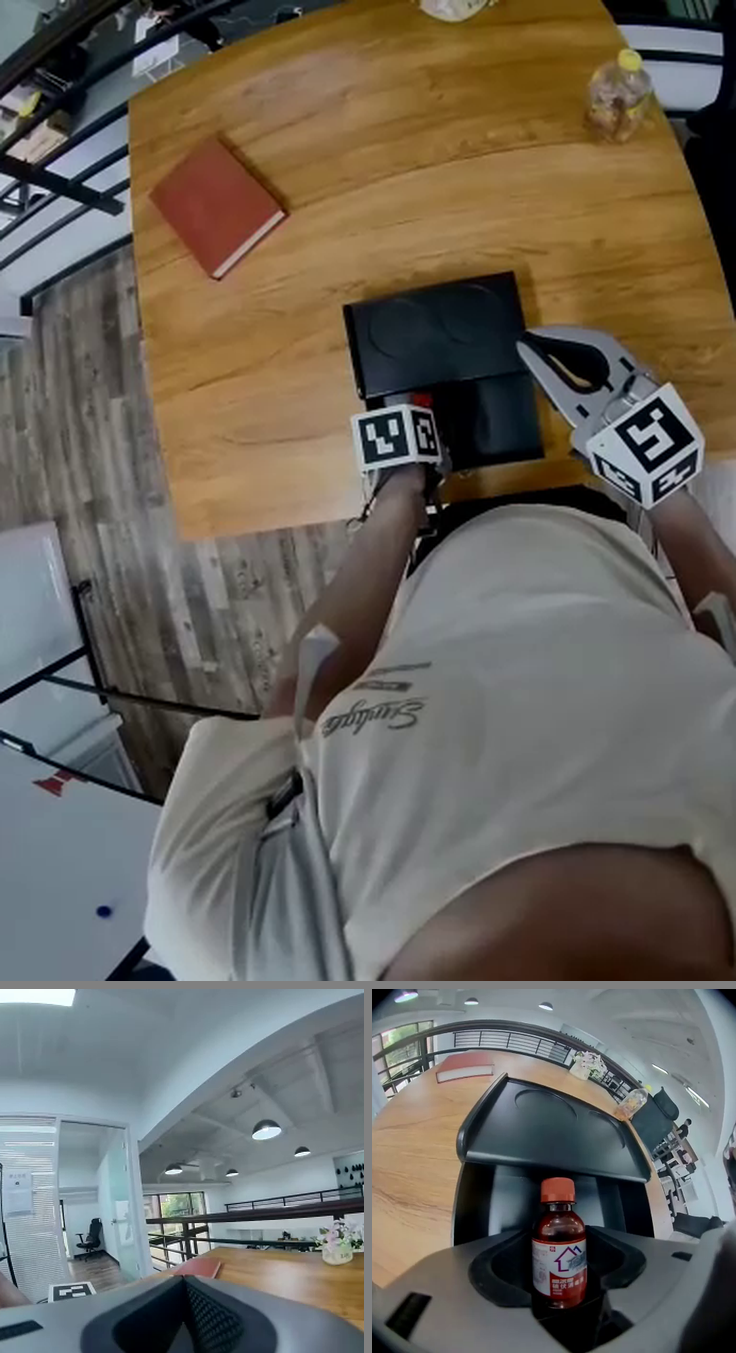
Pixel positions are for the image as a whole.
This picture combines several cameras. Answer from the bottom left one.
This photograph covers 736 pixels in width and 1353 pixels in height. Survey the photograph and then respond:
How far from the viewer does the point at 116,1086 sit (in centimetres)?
241.4

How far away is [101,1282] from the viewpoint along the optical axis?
225.5cm

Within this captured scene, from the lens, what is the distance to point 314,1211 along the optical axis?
0.74m

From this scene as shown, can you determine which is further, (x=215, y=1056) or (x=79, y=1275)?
(x=79, y=1275)

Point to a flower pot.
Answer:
(336, 1242)

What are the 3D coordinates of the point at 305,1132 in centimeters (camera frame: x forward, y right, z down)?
(487.3, 434.5, -152.6)

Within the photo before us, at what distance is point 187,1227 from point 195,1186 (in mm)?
5042

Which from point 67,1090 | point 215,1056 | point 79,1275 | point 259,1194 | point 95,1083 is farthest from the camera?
point 259,1194

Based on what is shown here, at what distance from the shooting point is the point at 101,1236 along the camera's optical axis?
166.14 inches

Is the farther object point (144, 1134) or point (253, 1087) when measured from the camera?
point (253, 1087)

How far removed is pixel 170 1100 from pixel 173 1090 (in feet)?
0.38

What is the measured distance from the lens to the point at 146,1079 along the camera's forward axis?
2.48 metres

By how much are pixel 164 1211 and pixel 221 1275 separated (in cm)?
573.0

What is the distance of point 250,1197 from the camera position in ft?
22.36

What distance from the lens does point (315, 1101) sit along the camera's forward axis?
3.78 metres

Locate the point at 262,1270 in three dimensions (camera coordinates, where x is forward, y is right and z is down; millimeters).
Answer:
(552, 343, 413)

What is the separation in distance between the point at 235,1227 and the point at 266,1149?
3.48m

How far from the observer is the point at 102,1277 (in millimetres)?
2429
